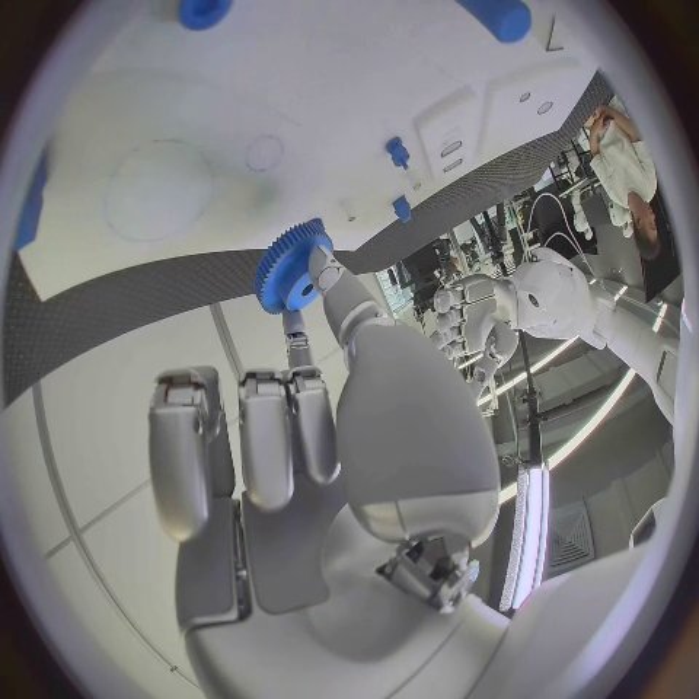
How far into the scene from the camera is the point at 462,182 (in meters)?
0.24

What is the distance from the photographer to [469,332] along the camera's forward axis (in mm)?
240

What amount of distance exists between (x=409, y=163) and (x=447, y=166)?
0.213ft

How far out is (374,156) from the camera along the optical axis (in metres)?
0.13

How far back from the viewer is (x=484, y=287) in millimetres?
220

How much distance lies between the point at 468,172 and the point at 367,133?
0.20 metres

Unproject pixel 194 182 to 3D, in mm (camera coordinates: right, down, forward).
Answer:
(-74, -67, 68)

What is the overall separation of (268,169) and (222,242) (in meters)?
0.06

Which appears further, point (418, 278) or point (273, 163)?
point (418, 278)

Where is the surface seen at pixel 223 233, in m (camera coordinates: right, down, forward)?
(-0.090, -0.070, 0.123)

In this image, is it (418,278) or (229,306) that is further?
(418,278)

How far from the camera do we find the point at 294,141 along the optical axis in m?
0.09

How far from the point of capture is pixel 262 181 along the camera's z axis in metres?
0.10

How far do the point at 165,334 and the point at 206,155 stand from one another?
35.59 inches

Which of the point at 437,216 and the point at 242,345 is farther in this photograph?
the point at 242,345

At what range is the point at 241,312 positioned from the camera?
0.86 m

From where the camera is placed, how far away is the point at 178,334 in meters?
0.68

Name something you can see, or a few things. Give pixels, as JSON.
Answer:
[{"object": "board", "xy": [321, 74]}, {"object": "gear", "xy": [291, 271]}]
